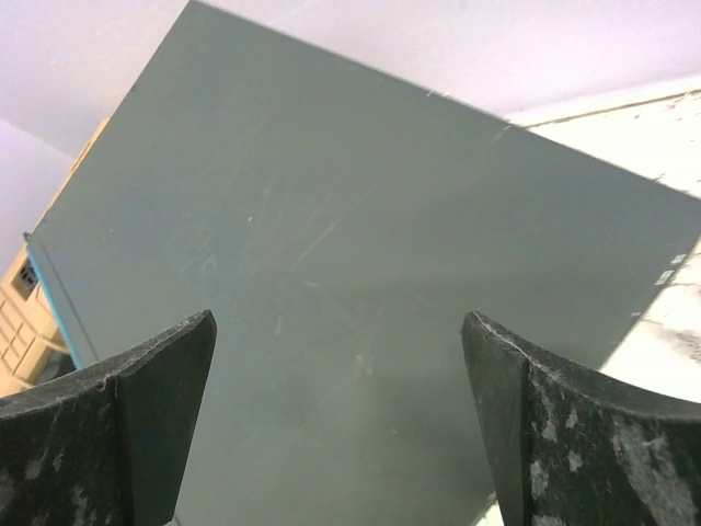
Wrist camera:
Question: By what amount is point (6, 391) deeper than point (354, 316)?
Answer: 12.2 inches

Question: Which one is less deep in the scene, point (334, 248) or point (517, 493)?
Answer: point (517, 493)

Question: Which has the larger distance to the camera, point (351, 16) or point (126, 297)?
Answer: point (351, 16)

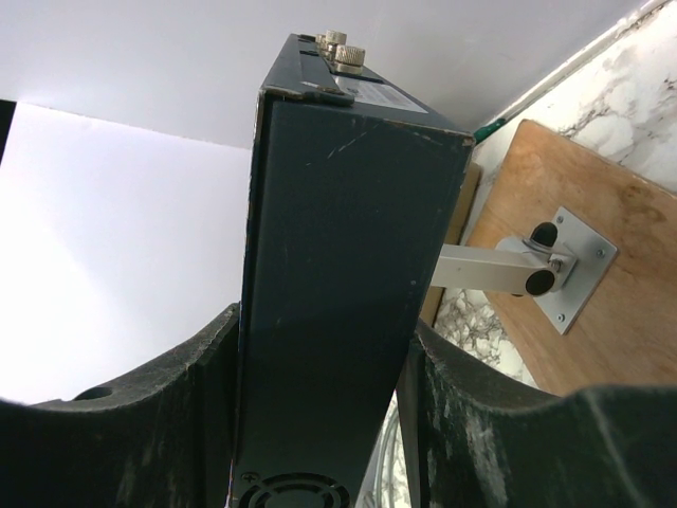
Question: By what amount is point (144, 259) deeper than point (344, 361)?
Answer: 31.8 inches

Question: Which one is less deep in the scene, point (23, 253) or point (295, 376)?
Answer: point (295, 376)

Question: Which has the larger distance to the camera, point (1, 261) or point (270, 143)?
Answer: point (1, 261)

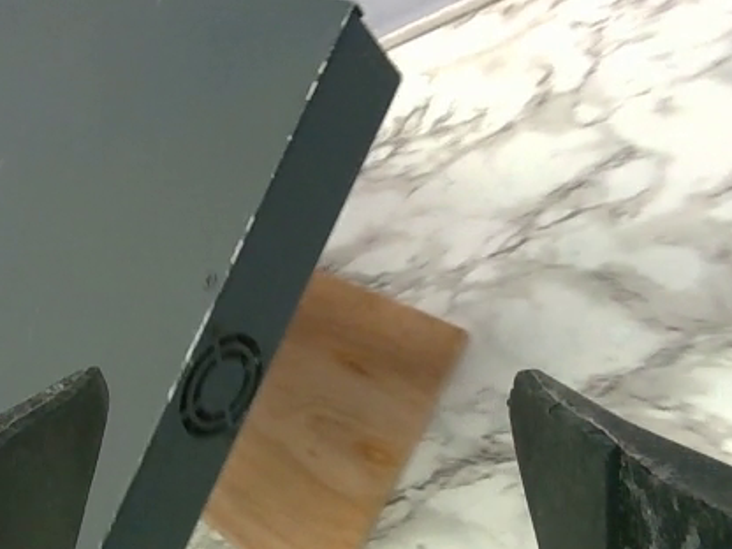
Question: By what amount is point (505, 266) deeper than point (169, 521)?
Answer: 11.2 inches

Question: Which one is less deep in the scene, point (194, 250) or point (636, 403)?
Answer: point (194, 250)

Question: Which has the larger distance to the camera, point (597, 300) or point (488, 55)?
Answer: point (488, 55)

